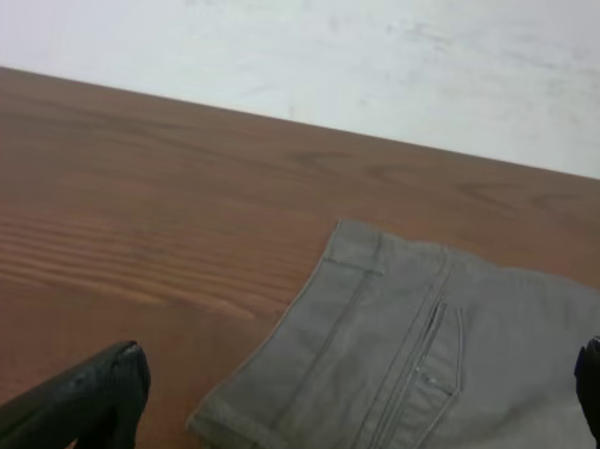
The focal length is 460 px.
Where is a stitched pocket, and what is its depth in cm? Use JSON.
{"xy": [431, 390], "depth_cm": 29.4}
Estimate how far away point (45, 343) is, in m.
0.267
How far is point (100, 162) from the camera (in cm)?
43.1
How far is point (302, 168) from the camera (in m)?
0.502
